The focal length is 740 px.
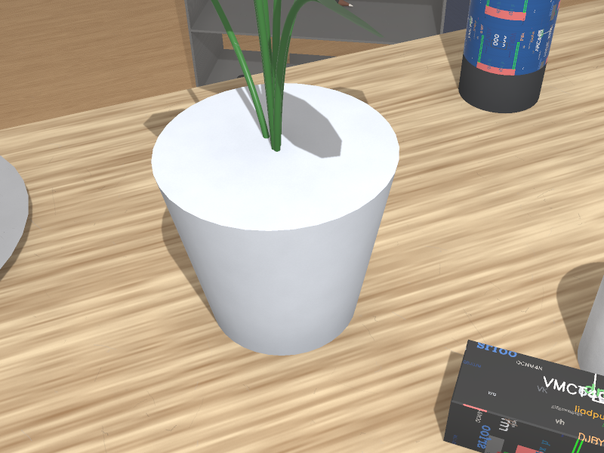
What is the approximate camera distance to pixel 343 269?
42.7 centimetres

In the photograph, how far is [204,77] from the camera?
1.68m

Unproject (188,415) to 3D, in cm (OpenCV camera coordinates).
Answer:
(-6.9, 11.5, 44.7)

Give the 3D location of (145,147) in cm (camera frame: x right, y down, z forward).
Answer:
(-13.9, -7.0, 65.5)

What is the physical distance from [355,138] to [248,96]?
0.08 metres

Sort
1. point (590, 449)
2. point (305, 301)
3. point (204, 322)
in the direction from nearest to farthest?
point (590, 449), point (305, 301), point (204, 322)

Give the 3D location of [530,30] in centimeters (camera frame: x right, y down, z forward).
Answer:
(19.4, -16.6, 62.6)

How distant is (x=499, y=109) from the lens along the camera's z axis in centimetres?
67.9

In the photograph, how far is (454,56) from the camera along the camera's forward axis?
761mm

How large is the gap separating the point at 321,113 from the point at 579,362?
8.93 inches

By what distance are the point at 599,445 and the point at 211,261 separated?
22.8 centimetres

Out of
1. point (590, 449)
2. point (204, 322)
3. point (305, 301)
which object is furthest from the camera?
point (204, 322)

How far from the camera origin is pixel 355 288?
46.2cm

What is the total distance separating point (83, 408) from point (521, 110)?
0.46 meters

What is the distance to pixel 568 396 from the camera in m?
0.40

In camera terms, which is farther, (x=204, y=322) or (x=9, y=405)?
(x=204, y=322)

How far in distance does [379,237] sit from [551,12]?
0.25 metres

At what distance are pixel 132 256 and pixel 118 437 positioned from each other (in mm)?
155

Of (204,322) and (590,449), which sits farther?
(204,322)

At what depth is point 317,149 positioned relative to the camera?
0.43 m

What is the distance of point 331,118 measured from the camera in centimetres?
45.2

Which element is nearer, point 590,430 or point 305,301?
point 590,430

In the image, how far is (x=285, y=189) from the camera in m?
0.40
